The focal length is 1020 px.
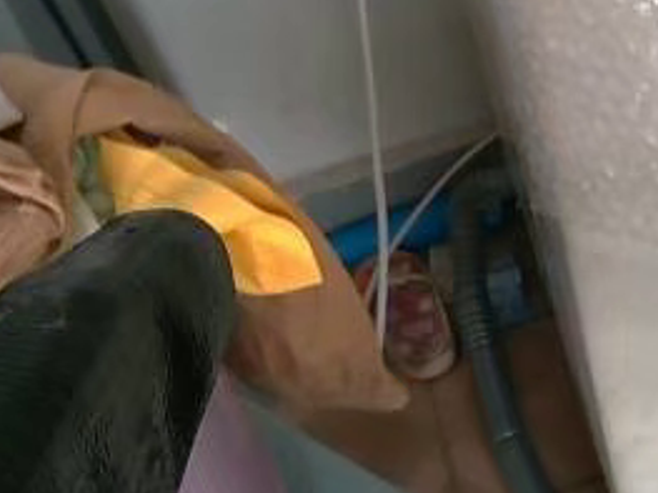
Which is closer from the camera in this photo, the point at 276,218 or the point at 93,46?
the point at 276,218

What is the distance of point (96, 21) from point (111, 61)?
3.8 centimetres

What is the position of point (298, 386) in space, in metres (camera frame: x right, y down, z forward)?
(-0.014, 0.074, 0.550)

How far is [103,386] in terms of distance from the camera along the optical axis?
0.248 feet

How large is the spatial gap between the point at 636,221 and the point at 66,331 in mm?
356

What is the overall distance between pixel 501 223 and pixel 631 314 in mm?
525

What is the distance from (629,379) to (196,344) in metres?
0.517

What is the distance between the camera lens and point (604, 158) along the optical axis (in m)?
0.390

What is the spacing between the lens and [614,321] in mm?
534

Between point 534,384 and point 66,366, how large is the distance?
93.3cm

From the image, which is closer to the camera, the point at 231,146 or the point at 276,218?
the point at 276,218

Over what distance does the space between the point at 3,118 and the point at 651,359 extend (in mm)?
359

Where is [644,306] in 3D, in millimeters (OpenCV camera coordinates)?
(166, 32, 520)

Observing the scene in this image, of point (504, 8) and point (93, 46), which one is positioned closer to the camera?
point (504, 8)

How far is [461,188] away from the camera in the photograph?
104.8cm

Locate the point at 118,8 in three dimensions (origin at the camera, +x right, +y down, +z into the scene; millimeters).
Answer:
(-186, -216, 954)

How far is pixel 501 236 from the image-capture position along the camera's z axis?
3.416 ft

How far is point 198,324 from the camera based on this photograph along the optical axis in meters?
0.099

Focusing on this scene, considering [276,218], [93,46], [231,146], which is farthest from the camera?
[93,46]

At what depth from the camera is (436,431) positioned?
98.0cm

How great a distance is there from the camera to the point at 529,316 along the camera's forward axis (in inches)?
39.98

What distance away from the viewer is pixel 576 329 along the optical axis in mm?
569

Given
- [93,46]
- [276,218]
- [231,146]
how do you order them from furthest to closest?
1. [93,46]
2. [231,146]
3. [276,218]
